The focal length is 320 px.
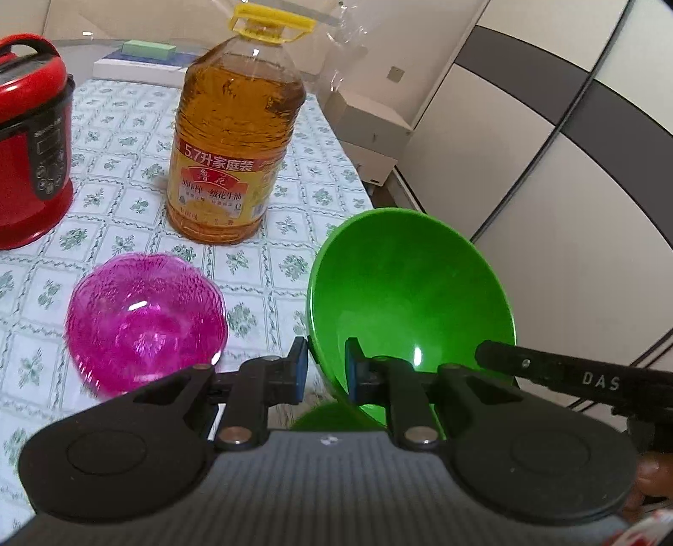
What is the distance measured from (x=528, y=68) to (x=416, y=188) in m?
0.974

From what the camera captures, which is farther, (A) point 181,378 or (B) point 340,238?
(B) point 340,238

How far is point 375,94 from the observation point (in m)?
1.659

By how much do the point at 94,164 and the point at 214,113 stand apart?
0.324 metres

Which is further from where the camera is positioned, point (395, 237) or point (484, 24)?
point (484, 24)

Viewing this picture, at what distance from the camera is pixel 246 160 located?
370mm

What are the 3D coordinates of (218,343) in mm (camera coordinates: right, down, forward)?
(-120, 73, 303)

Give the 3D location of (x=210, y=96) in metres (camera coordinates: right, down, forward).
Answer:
(-0.144, -0.204, 0.305)

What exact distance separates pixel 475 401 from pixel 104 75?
3.823 feet

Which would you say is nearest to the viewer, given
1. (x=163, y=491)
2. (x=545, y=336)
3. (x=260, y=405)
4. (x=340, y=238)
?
(x=163, y=491)

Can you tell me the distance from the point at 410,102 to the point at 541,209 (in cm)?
112.0

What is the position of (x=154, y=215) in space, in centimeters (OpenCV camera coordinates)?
(-28.9, -9.1, 43.9)

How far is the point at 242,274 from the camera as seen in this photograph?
0.436 metres

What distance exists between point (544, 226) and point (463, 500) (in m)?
1.304

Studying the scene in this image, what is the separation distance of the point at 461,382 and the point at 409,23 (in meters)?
1.919

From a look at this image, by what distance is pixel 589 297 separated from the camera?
848mm

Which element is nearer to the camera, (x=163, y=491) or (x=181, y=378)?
(x=163, y=491)

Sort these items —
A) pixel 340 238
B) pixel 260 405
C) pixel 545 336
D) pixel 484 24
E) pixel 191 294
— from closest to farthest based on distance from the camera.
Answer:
pixel 260 405
pixel 340 238
pixel 191 294
pixel 545 336
pixel 484 24

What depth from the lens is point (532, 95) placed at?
1039 mm

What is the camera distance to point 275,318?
410 mm

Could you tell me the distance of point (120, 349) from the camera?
27.9cm

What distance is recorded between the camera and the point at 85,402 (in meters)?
0.229

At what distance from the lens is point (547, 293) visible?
1.017 meters
